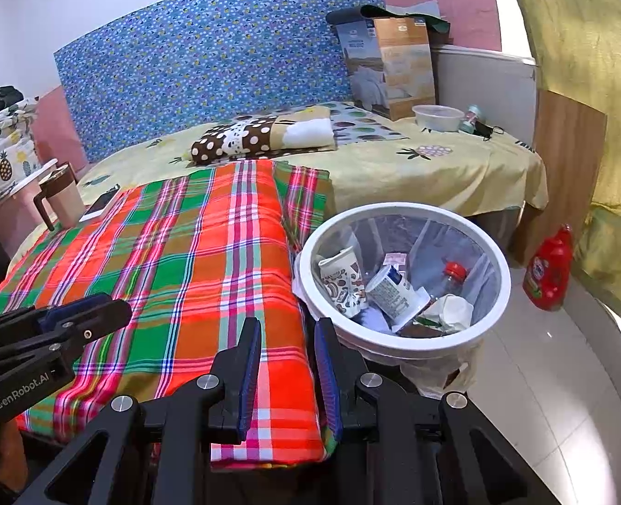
Question: Give me the range from the camera to the white bin at pixel 404,343. [m] Number only.
Answer: 0.216

Question: Give me the range from the camera to the plaid cloth at pixel 180,273. [m] Number only.
Answer: 0.314

Question: Give me the range from the camera to the spot at 92,160. [m] Number only.
Answer: 1.299

Question: Give me the range from the camera to the spot at 118,54. [m] Number only.
Answer: 1.008

Question: Give me the range from the camera to the spot at 217,101. [m] Number only.
Answer: 1.343

Question: Give me the range from the camera to the spot at 344,253. [m] Number only.
Answer: 0.332

Question: Compare the depth of the spot at 463,225 and the spot at 137,406. Which is farther?
Answer: spot at 463,225

